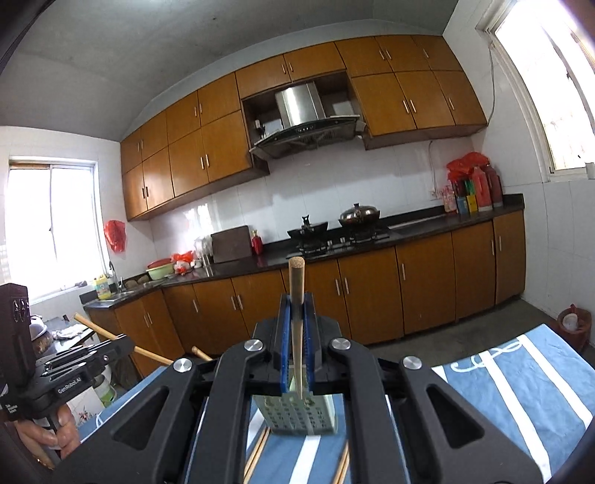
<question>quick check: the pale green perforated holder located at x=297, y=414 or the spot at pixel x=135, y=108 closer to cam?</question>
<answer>The pale green perforated holder located at x=297, y=414.</answer>
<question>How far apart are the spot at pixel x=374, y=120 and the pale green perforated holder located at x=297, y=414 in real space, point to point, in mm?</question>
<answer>1739 millimeters.</answer>
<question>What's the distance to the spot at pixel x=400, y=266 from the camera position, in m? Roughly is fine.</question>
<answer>1.36 meters.</answer>
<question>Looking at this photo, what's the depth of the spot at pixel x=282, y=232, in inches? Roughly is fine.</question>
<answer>81 inches.</answer>
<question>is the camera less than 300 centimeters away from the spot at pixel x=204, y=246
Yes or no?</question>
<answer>Yes.</answer>
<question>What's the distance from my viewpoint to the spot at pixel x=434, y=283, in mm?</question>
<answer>1321 millimeters.</answer>
